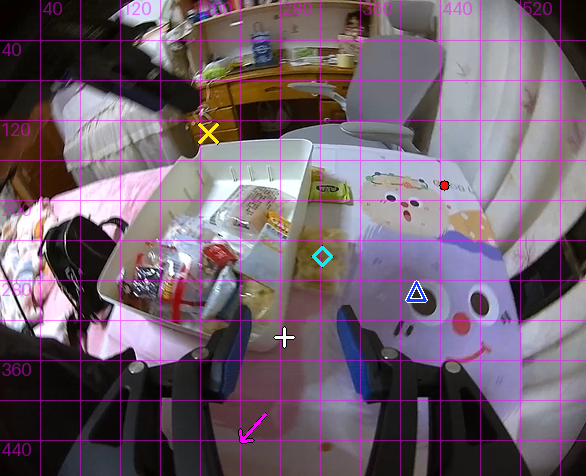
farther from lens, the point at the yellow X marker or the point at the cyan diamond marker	point at the yellow X marker
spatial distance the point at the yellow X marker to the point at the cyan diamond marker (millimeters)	1335
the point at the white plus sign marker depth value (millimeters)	248
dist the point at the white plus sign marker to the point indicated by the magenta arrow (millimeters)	140
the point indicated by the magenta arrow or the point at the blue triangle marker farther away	point at the blue triangle marker
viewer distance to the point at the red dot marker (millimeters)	377
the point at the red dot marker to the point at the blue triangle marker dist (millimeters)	272
